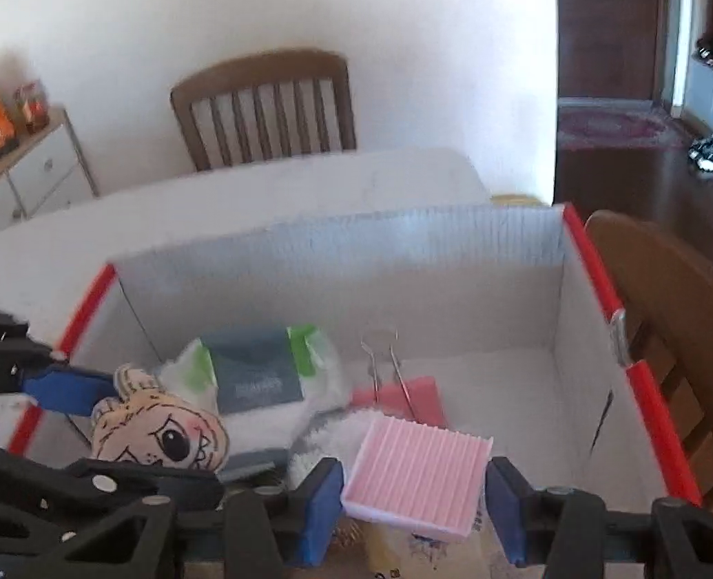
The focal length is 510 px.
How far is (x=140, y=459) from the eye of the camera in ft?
0.507

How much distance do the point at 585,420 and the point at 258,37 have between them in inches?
46.05

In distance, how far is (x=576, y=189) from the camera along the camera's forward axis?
1.945m

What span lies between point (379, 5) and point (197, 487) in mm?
1170

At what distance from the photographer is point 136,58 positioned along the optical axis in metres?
1.146

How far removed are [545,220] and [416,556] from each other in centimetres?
18.4

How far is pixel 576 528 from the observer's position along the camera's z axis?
7.4 centimetres

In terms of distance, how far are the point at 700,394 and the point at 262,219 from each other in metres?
0.434

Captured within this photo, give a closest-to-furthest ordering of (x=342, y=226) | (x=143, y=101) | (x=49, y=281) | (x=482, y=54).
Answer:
(x=342, y=226) < (x=49, y=281) < (x=482, y=54) < (x=143, y=101)

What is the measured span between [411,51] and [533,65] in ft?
0.979

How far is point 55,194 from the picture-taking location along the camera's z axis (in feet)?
3.902

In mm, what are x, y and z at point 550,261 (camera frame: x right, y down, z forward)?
(110, -17, 280)

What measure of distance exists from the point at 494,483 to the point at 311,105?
1.163 meters

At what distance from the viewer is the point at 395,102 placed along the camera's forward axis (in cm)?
121.7

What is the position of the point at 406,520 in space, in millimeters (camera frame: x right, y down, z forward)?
(13, 64, 133)

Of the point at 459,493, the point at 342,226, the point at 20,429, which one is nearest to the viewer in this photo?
the point at 459,493

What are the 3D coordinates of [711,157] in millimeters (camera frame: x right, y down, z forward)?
(1629, -680, 1930)

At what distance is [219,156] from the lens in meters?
1.283

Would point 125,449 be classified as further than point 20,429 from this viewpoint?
No

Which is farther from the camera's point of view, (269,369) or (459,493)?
(269,369)

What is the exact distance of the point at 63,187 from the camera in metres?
1.225

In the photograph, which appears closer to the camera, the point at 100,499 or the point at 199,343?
the point at 100,499

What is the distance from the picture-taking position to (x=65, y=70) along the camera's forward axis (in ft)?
3.770
